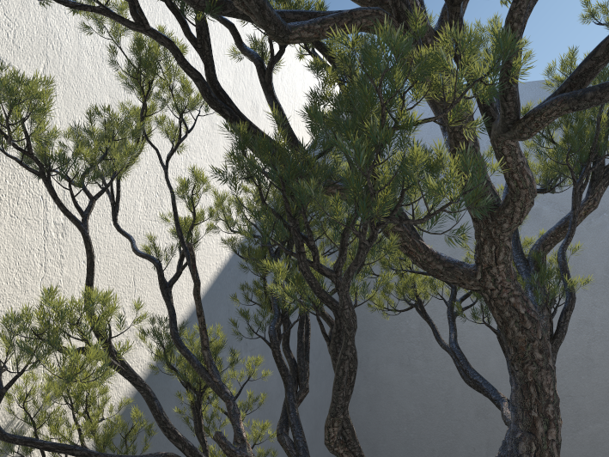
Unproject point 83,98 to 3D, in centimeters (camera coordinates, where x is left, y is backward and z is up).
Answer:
(84, -303, 49)

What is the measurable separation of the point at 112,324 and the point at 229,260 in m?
0.98

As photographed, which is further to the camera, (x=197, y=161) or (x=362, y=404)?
(x=362, y=404)

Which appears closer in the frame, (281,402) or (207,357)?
(207,357)

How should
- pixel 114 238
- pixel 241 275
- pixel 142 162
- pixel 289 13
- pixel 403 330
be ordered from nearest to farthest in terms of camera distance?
pixel 289 13 < pixel 114 238 < pixel 142 162 < pixel 241 275 < pixel 403 330

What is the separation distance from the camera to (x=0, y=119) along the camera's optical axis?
178cm

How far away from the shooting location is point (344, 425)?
1749mm

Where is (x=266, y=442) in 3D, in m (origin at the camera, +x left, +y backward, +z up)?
(0.22, -4.20, -1.21)

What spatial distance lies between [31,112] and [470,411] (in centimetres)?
380

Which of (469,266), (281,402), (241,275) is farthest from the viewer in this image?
(281,402)

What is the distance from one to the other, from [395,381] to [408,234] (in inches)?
126

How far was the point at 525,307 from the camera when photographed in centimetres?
196

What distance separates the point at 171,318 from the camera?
2352 mm

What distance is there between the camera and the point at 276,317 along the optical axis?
2502 millimetres

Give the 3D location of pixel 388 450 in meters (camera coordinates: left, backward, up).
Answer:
(-0.57, -4.98, -1.49)

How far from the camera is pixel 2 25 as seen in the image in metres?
2.69

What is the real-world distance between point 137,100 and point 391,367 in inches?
102

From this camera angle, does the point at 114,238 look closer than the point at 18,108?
No

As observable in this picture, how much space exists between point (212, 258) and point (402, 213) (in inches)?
75.7

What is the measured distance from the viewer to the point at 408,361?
16.4 ft

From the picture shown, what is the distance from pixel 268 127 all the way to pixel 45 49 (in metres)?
1.72

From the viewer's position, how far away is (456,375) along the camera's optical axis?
4.85 metres

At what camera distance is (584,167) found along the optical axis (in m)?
2.17
